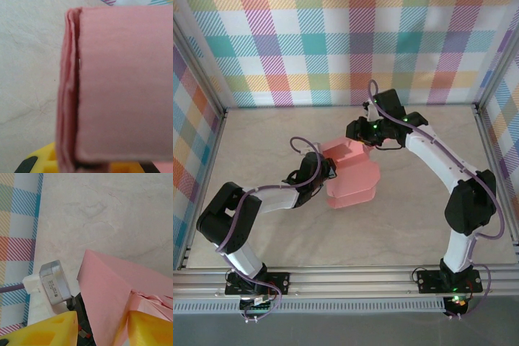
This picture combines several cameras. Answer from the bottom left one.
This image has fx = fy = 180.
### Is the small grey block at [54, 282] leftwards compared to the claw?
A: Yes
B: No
A: Yes

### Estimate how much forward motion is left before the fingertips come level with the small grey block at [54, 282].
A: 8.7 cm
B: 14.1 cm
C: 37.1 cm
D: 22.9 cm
A: 8.7 cm

